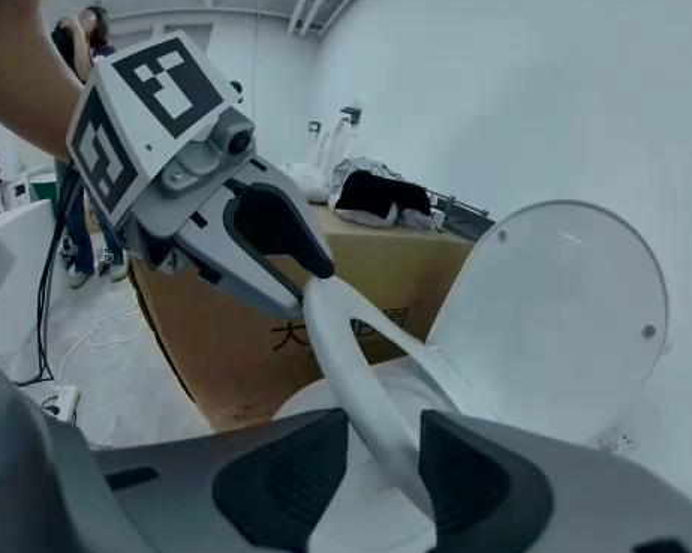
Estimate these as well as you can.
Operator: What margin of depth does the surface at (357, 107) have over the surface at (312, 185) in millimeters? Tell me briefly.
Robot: Roughly 870 mm.
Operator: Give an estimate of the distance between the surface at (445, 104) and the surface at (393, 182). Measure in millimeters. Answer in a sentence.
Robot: That's roughly 603 mm.
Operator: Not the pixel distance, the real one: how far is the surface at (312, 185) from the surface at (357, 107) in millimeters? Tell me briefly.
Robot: Approximately 1336 mm.
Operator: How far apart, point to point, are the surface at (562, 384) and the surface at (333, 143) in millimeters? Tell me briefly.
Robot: Approximately 1446 mm.
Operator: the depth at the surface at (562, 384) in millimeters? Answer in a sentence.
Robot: It's 223 mm away.
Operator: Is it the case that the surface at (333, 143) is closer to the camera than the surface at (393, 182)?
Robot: no
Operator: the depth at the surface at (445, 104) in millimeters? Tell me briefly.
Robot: Estimated at 735 mm.
